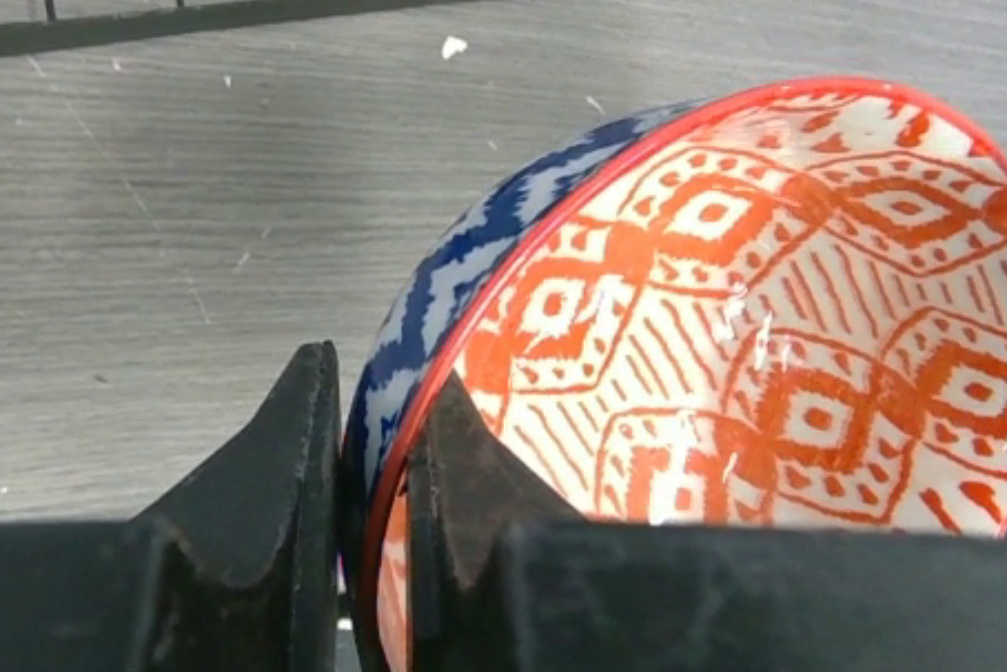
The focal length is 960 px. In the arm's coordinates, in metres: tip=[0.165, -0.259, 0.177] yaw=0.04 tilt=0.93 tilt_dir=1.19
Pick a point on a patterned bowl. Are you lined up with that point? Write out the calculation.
Patterned bowl: at (733, 307)
Spot straight below the gripper: (119, 299)
Offset right in the picture ≈ 0.067 m
Offset up in the picture ≈ 0.008 m
Picture right, in the arm's axes = (cos(yaw), sin(yaw)) = (cos(0.04), sin(0.04)) = (0.999, 0.040)
Picture up, in the arm's axes = (-sin(yaw), cos(yaw)) = (-0.040, 0.999)
Move = offset right × picture right + offset up × picture up = 0.067 × (0.999, 0.040) + 0.008 × (-0.040, 0.999) = (0.067, 0.011) m
Goal = tip + move = (0.165, -0.259) + (0.067, 0.011) = (0.232, -0.248) m
Length of the move = √(0.067² + 0.011²) = 0.068 m
Lined up (within 0.02 m)? 0.068 ≥ 0.02, so no
